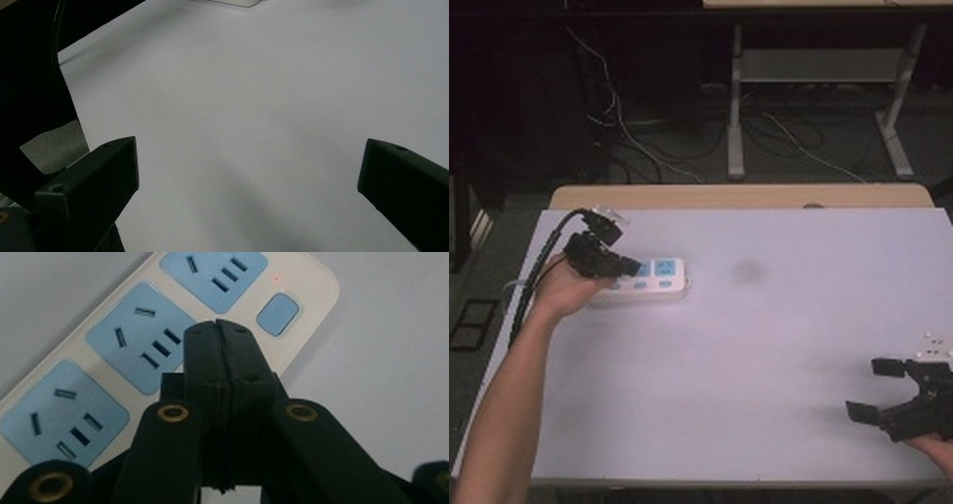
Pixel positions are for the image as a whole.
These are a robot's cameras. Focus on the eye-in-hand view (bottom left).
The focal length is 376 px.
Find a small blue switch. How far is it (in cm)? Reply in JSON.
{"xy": [278, 311], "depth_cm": 14.9}
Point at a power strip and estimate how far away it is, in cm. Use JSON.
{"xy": [159, 354], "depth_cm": 13.9}
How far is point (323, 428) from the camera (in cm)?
6.7
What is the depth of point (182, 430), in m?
0.067
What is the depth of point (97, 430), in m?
0.129
